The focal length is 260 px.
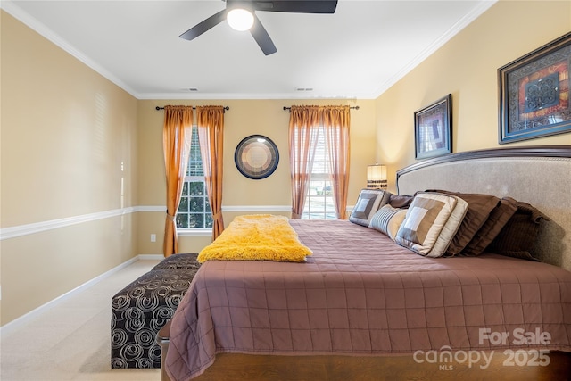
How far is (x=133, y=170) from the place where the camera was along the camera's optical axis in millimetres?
4082

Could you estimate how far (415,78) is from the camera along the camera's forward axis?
10.3ft

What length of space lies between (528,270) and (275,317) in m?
1.25

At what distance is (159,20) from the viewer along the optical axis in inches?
91.7

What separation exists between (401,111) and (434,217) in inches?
91.2

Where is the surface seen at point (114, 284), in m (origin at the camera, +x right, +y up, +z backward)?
(-2.08, -1.14, -3.16)

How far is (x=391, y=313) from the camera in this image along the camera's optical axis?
117 centimetres

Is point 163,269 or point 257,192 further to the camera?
point 257,192

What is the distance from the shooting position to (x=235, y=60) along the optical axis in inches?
121

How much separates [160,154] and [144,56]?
1.62 m

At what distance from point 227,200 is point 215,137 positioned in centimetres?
101

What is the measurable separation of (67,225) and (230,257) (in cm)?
243

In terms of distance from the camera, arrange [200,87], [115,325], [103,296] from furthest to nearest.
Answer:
[200,87]
[103,296]
[115,325]

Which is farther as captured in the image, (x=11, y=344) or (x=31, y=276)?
(x=31, y=276)

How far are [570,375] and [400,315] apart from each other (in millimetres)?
933

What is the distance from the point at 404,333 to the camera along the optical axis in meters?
1.17

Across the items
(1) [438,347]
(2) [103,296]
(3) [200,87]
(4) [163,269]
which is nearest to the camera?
(1) [438,347]

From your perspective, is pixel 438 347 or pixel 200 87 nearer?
pixel 438 347

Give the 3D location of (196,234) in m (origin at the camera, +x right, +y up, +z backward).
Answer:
(-1.45, -0.71, -4.23)

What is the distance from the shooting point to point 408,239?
1.71 m

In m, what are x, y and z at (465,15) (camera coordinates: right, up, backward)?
(1.56, 1.52, -2.26)

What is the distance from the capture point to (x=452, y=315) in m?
1.18

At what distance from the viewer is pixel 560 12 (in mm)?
1574
